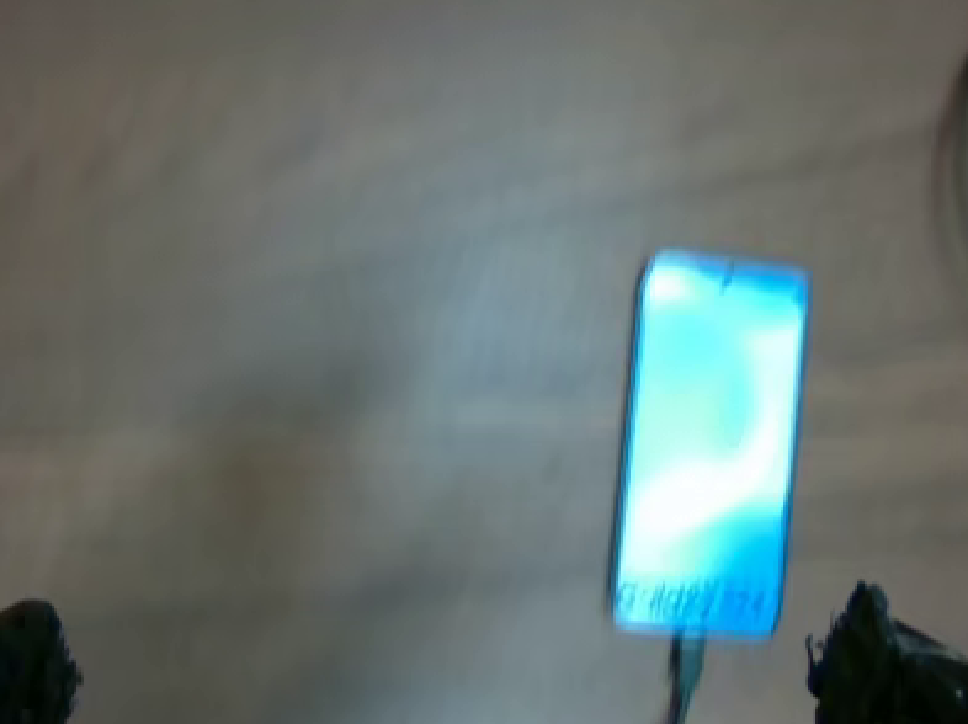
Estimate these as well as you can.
Based on this wrist cam shot, is the phone at (x=722, y=306) left of where the TCP is now?
Answer:
Nope.
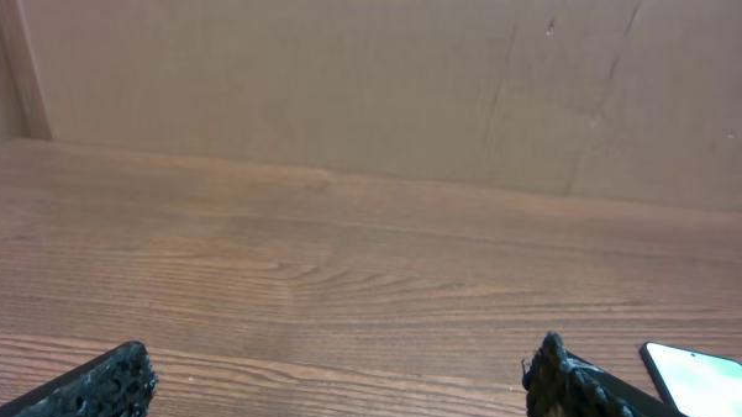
Based on this wrist cam shot, is the phone at (x=696, y=376) left of where the TCP is now?
Answer:
Nope.
